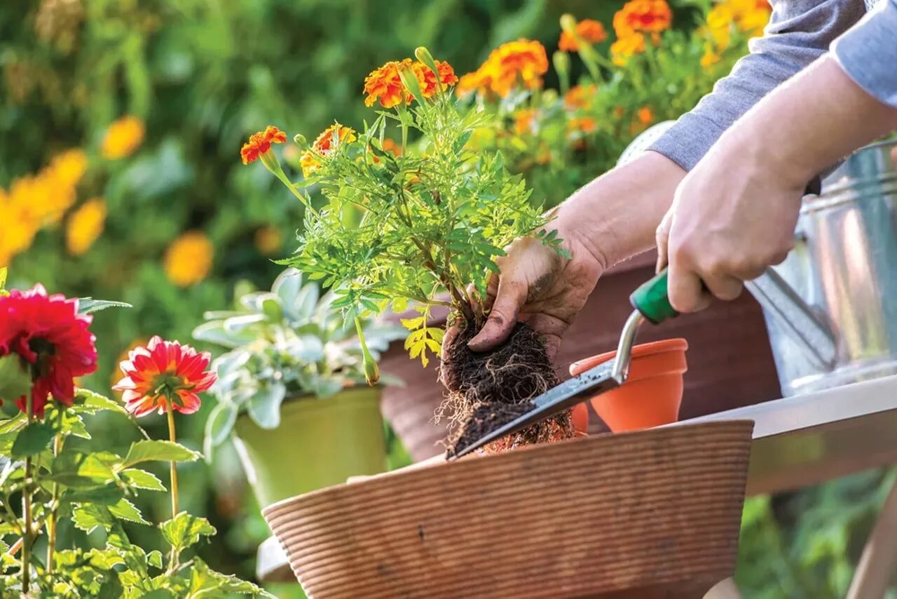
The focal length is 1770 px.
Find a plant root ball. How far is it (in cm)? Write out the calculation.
Pixel: (498, 390)
Opposite edges: (441, 374), (570, 413)
Size in the image = sqrt((570 - 441)^2 + (413 - 374)^2) = 135 px
Real size: about 9.7 cm
Depth = focal length * real size / size in the image = 1770 * 9.7 / 135 = 127.2 cm
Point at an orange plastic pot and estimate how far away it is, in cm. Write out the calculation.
Pixel: (642, 386)
Opposite edges: (598, 415), (687, 348)
Size in the image = sqrt((687 - 598)^2 + (415 - 348)^2) = 111 px
Real size: about 8.4 cm
Depth = focal length * real size / size in the image = 1770 * 8.4 / 111 = 133.9 cm
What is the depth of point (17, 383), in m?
1.154
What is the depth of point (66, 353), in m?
1.166
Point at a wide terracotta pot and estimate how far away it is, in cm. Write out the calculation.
Pixel: (598, 330)
Opposite edges: (383, 395), (765, 336)
Size in the image = sqrt((765 - 383)^2 + (395 - 336)^2) = 387 px
Real size: about 33.6 cm
Depth = focal length * real size / size in the image = 1770 * 33.6 / 387 = 153.7 cm
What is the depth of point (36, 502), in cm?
120.5
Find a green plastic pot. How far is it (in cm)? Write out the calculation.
Pixel: (313, 445)
Opposite edges: (245, 468), (381, 419)
Size in the image = sqrt((381 - 245)^2 + (468 - 419)^2) = 145 px
Real size: about 15.0 cm
Depth = focal length * real size / size in the image = 1770 * 15.0 / 145 = 183.1 cm
